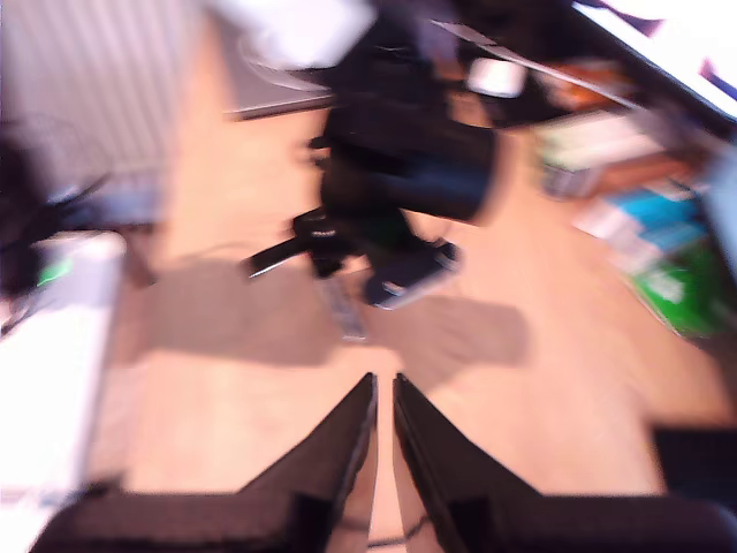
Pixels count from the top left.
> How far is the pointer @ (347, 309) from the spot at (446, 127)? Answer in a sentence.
That's roughly 260 millimeters.
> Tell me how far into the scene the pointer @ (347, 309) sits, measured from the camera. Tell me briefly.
517 millimeters or so.
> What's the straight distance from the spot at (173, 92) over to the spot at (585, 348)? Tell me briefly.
roughly 1053 millimeters
